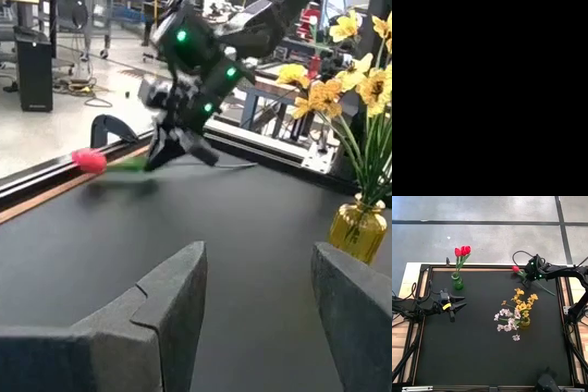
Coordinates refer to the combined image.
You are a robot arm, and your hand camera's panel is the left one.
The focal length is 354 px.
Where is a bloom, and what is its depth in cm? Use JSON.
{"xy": [89, 159], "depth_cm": 50.7}
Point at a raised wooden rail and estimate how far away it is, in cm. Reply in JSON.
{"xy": [4, 216], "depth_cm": 40.4}
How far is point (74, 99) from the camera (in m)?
3.543
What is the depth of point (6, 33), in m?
3.256
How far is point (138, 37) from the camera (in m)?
5.583
